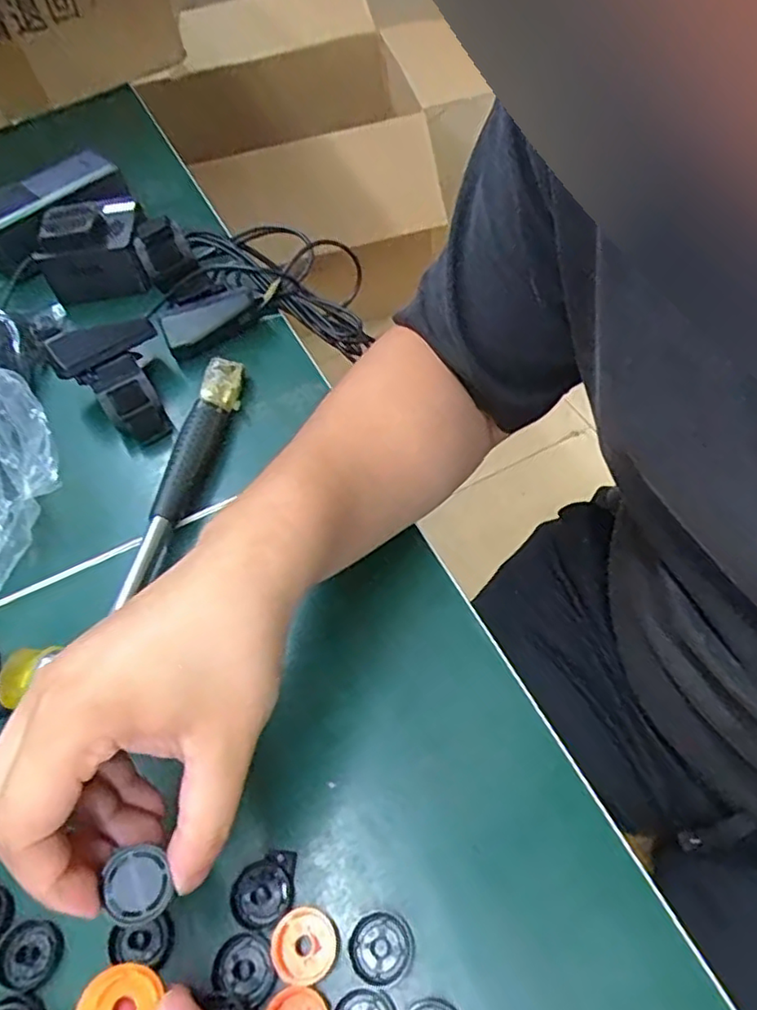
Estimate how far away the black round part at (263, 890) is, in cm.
27.8
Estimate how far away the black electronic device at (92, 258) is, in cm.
51.8
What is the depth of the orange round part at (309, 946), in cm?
26.4
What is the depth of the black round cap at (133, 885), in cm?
22.9
